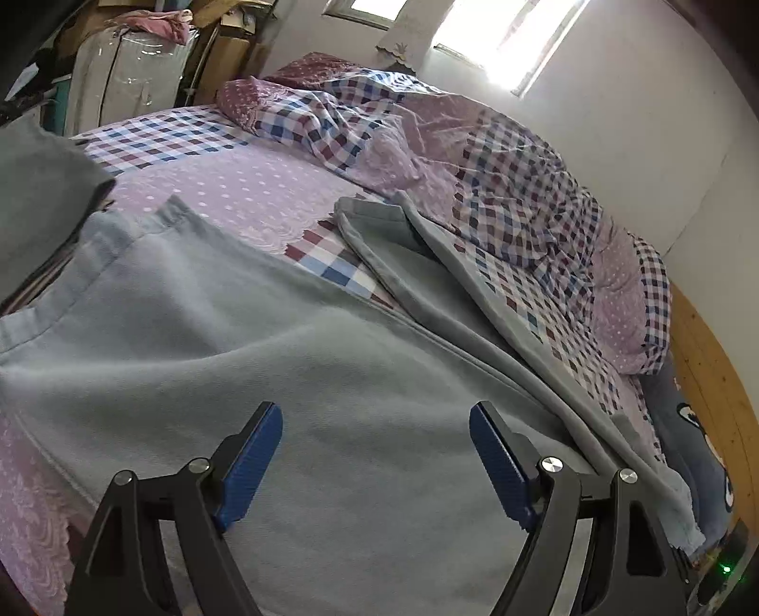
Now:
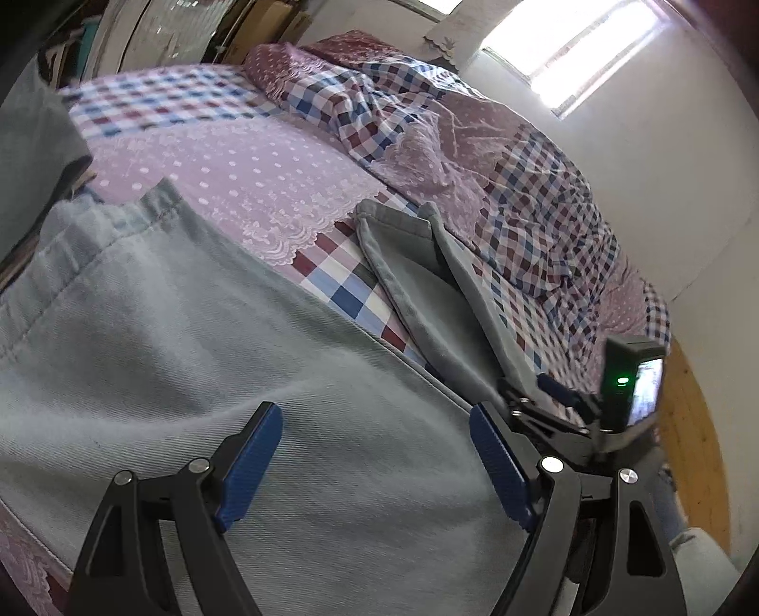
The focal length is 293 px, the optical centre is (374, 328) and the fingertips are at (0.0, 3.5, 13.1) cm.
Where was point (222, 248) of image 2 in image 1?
[225, 242]
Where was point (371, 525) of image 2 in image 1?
[372, 444]
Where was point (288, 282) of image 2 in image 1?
[283, 262]
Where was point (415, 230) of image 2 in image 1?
[389, 215]
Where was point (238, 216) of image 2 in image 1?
[235, 223]
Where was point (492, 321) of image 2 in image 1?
[479, 288]
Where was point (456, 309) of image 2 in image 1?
[441, 279]
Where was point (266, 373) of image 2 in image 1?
[270, 325]
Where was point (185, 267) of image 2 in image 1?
[197, 255]
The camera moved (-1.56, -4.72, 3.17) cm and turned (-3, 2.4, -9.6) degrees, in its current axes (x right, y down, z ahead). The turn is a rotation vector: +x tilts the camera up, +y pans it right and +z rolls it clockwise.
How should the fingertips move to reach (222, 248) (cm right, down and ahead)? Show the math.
In image 1: (225, 242)
Lens distortion: too large to triangulate
Depth: about 15.7 cm
Right of the camera: about -9.3 cm
Down from the camera: about -5.0 cm
Offset = (right, down, depth) - fingertips = (-9.3, -5.0, 15.7) - (0.0, 3.5, 13.1) = (-9.3, -8.5, 2.6) cm
Would closing now pinch that exact spot? no
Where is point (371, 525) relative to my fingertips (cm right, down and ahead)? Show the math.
In image 1: (372, 444)
Lens distortion: too large to triangulate
Depth: about 13.0 cm
Right of the camera: about -0.2 cm
Down from the camera: about 10.5 cm
Offset = (right, down, depth) - fingertips = (-0.2, 10.5, 13.0) - (0.0, 3.5, 13.1) = (-0.2, 7.0, -0.1) cm
Would closing now pinch that exact spot? no
